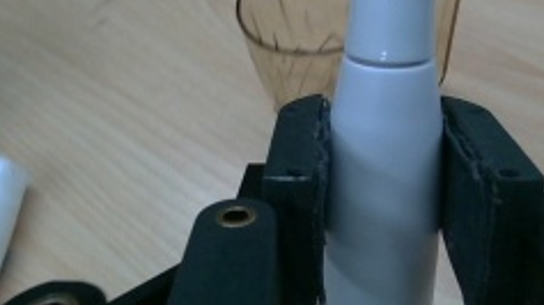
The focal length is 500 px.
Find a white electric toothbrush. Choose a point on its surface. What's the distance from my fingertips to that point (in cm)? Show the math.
Where the fingertips would meet: pixel (375, 134), depth ~ 11.2 cm
White electric toothbrush: pixel (386, 113), depth ~ 8.5 cm
Forward = object depth - fingertip depth = 8.5 - 11.2 = -2.7 cm
Right of the fingertips ~ 0.0 cm
Down from the fingertips ~ -0.5 cm
Distance = sqrt(forward**2 + right**2 + down**2) = sqrt((-2.7)**2 + 0.0**2 + (-0.5)**2) = 2.7 cm
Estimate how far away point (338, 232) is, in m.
0.09
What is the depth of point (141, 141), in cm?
31.5
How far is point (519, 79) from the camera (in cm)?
30.3
